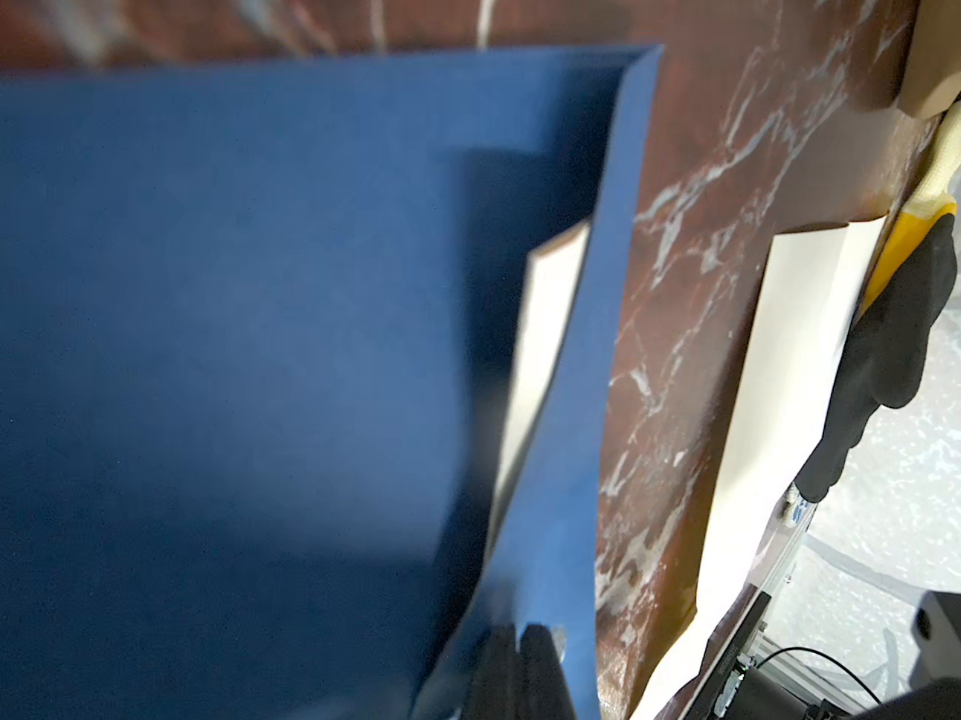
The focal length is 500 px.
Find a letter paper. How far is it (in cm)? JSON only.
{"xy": [541, 358], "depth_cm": 7.2}
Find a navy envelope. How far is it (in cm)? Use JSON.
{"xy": [155, 387], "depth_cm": 4.0}
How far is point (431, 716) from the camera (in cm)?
8.8
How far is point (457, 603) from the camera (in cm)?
8.3
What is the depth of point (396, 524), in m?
0.07
